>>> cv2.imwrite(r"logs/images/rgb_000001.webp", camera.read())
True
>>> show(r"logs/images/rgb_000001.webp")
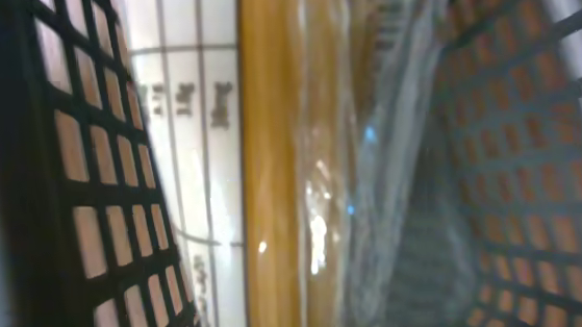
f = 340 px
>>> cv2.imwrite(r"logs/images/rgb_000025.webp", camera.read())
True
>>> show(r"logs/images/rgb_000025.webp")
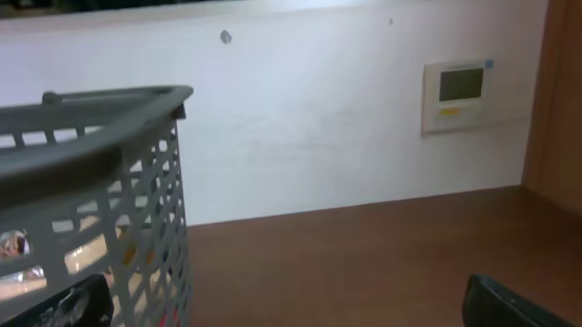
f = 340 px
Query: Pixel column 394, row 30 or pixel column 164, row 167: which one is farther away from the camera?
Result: pixel column 394, row 30
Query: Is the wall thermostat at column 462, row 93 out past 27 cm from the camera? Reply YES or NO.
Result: YES
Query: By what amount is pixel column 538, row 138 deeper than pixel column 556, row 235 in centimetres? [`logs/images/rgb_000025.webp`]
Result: 12.8 cm
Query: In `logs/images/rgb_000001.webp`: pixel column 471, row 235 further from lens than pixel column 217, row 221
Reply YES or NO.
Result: YES
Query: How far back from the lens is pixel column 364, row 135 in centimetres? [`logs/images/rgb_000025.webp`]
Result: 63.6 cm
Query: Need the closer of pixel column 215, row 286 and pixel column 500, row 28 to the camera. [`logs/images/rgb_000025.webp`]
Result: pixel column 215, row 286
